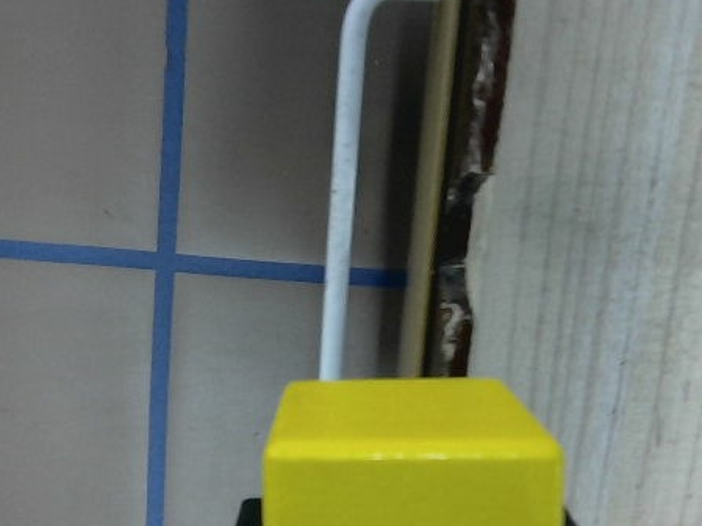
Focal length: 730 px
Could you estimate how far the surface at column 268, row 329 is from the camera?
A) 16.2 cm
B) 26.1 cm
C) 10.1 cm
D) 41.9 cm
D) 41.9 cm
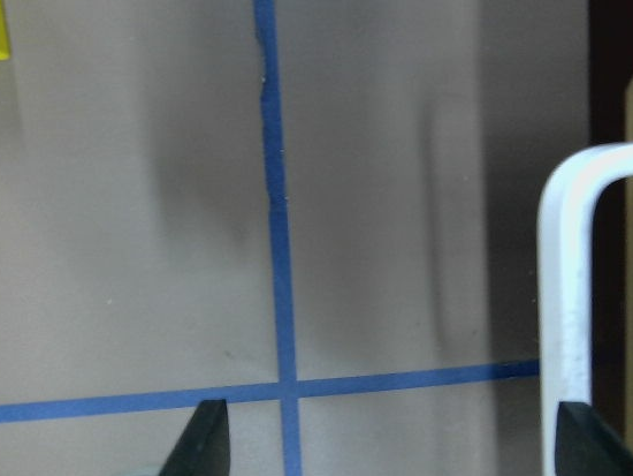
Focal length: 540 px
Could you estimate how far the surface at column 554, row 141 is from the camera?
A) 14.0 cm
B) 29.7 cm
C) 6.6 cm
B) 29.7 cm
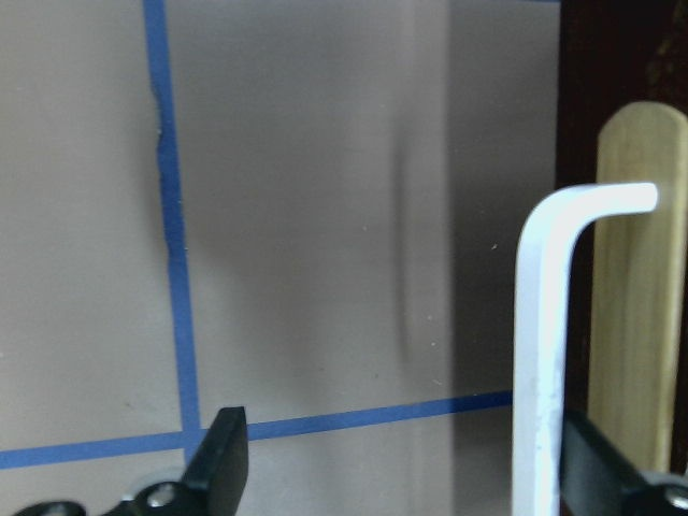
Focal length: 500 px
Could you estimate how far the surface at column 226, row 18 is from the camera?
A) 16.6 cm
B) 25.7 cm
B) 25.7 cm
